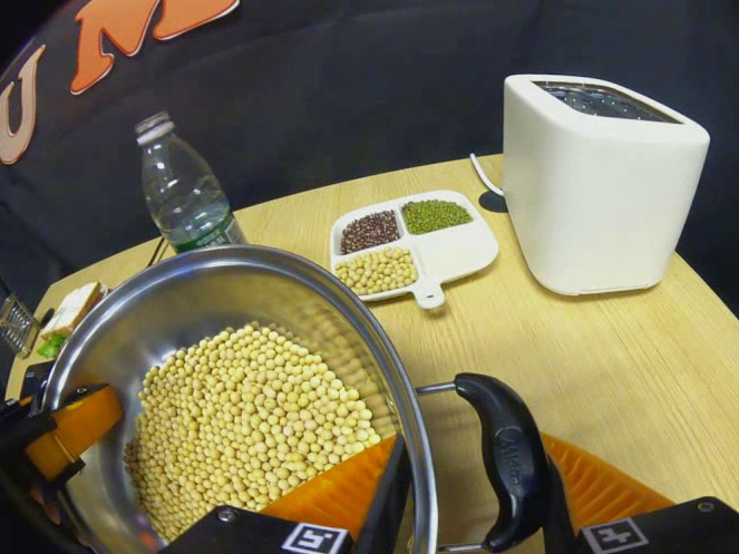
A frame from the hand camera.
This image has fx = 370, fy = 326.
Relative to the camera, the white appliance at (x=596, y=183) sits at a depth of 17.8 cm.
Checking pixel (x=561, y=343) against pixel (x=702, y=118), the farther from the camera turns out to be pixel (x=702, y=118).
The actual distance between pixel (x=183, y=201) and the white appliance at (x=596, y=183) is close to 28.8 cm.
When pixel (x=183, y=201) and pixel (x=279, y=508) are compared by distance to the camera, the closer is pixel (x=279, y=508).
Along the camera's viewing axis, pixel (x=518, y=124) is 25.7 cm out.
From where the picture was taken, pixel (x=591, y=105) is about 22.4 cm away.
